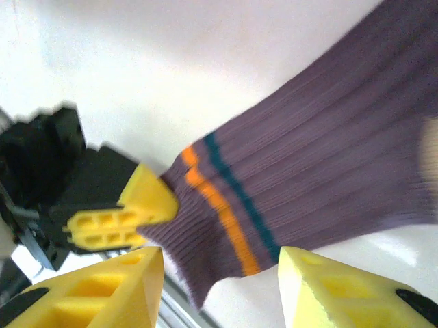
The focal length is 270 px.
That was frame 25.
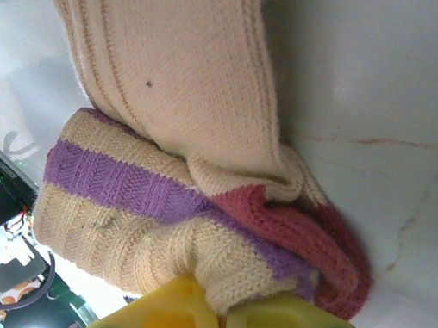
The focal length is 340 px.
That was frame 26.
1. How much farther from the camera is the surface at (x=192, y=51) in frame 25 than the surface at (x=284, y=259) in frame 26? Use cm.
11.9cm.
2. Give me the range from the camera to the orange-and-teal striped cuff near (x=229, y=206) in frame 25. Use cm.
Approx. 18.0cm.
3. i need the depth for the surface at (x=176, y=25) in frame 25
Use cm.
Approx. 19.4cm.
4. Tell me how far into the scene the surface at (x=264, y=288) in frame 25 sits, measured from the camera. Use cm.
Approx. 20.1cm.
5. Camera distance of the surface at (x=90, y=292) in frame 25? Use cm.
Approx. 7.2cm.
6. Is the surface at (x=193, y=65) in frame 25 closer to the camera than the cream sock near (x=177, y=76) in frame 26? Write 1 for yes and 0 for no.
0
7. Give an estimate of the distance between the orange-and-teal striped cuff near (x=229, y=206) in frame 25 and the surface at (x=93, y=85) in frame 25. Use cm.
Approx. 20.9cm.
